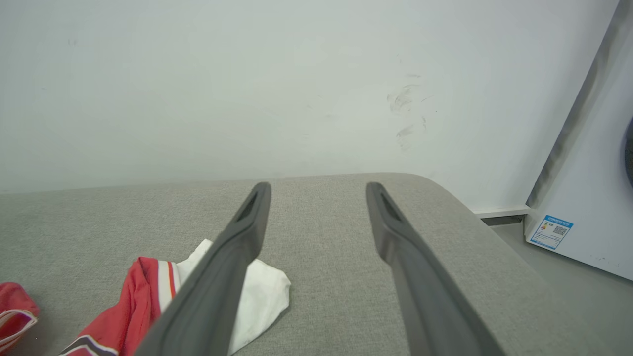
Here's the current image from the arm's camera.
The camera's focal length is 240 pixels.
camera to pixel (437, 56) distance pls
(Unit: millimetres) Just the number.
562
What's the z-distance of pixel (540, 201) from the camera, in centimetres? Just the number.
77.3
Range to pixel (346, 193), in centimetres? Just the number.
41.4
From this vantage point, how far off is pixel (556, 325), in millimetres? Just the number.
220
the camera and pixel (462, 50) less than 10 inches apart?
No.
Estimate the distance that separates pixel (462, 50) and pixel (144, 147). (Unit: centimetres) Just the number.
80.4
